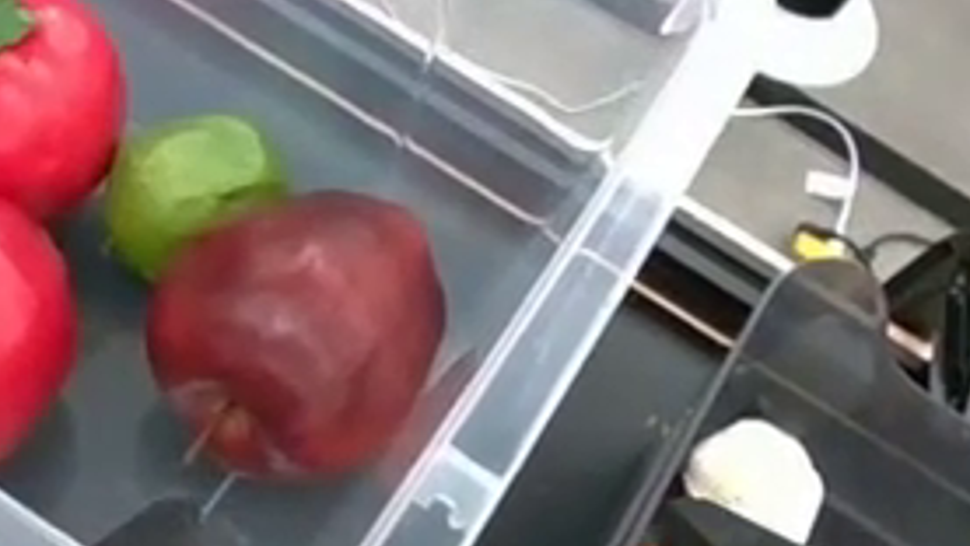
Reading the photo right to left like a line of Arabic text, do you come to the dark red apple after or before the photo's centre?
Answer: After
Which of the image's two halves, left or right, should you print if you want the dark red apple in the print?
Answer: Left
